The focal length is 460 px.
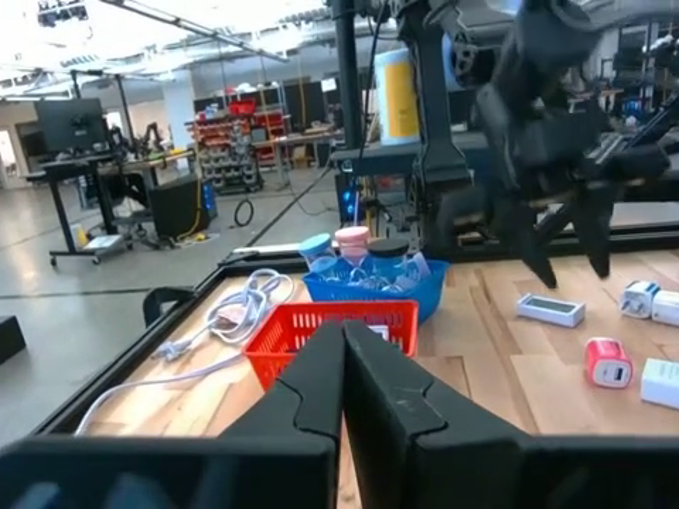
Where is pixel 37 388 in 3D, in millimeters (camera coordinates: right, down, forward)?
(-1440, 637, 2042)

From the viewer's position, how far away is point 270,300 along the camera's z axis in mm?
654

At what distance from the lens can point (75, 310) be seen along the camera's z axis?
2925 millimetres

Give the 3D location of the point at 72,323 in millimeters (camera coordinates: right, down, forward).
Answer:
(-1679, 431, 2727)

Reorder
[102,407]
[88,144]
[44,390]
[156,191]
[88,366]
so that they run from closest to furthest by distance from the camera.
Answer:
[102,407] → [44,390] → [88,366] → [88,144] → [156,191]

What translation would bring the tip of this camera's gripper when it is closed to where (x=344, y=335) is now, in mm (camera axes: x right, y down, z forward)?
(0, -3, -14)

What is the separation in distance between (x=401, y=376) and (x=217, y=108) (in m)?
5.281

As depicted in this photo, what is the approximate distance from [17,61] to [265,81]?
8.394ft

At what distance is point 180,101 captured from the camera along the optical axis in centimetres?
486.4

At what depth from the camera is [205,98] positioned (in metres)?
4.903

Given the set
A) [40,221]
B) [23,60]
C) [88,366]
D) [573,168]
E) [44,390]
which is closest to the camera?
[573,168]

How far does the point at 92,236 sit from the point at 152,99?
167.9 cm

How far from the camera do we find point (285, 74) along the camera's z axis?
16.238ft

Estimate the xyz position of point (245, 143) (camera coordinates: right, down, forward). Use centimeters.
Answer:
(-104.7, -122.3, 498.7)

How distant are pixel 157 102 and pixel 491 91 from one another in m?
5.100

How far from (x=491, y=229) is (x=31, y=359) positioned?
2.692 meters

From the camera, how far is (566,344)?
0.472 m

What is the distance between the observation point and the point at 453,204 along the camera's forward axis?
0.419 m

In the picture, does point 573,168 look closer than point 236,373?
Yes

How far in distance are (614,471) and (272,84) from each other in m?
5.314

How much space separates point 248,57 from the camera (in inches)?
190.39

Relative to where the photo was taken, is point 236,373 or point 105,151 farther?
point 105,151

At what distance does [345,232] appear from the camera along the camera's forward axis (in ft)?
1.924

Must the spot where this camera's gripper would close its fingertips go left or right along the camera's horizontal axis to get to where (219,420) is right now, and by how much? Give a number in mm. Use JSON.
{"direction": "left", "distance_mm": 109}

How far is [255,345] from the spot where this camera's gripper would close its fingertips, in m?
0.338

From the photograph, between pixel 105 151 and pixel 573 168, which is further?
pixel 105 151

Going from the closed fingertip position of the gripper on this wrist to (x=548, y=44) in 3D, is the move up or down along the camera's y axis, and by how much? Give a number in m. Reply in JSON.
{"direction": "up", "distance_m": 0.185}
